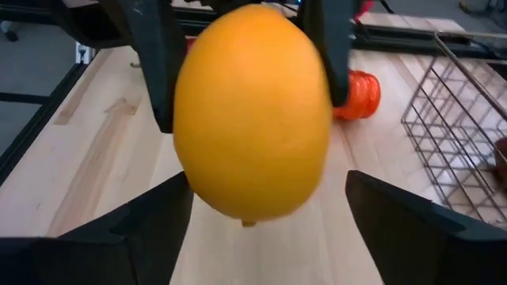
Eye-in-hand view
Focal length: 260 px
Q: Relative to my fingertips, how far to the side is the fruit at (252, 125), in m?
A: Left by 0.011 metres.
